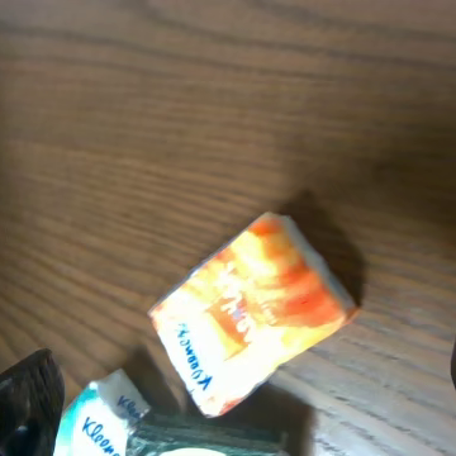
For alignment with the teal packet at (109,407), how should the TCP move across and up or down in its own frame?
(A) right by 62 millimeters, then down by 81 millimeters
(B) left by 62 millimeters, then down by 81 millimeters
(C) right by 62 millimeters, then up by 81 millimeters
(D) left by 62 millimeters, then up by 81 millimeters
B
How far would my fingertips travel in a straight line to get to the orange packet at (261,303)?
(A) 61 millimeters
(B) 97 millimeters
A
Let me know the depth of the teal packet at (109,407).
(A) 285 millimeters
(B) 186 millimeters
B
